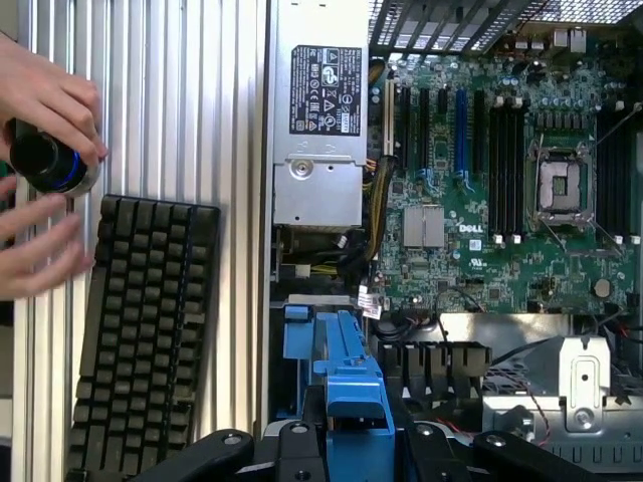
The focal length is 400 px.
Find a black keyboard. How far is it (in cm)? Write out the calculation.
Location: (153, 273)
Edges: (85, 335), (200, 352)
Apparent span = √((200 − 85)² + (352 − 335)²) = 116 px
True span ≈ 12.0 cm
Distance = focal length × true span ÷ apparent span = 400 × 12.0 ÷ 116 = 41.4 cm
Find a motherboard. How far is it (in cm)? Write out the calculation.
Location: (512, 210)
Edges: (504, 55), (504, 311)
Apparent span = 311 − 55 = 256 px
True span ≈ 28.7 cm
Distance = focal length × true span ÷ apparent span = 400 × 28.7 ÷ 256 = 44.8 cm
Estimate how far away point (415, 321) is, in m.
0.433
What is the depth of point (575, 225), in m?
0.432
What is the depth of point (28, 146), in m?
0.397
